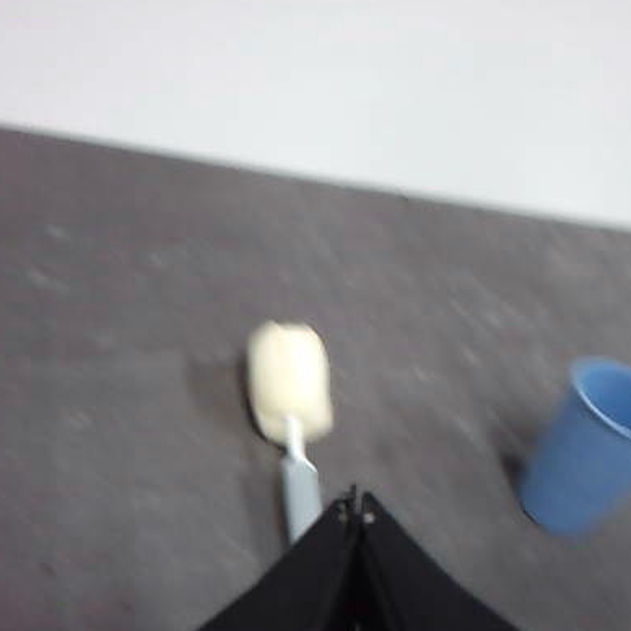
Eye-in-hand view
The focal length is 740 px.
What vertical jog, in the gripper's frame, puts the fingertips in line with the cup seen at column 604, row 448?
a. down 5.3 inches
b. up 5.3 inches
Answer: a
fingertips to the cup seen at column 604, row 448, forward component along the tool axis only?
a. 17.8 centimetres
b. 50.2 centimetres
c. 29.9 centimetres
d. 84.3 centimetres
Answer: c
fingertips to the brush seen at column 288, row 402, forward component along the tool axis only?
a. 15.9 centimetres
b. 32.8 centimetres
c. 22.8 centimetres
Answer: b
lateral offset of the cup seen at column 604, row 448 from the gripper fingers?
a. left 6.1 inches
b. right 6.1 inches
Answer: b
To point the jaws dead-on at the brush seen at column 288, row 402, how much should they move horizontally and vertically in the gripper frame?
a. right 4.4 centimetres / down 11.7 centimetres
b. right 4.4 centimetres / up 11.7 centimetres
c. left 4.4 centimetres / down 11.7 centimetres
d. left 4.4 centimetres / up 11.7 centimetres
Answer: c
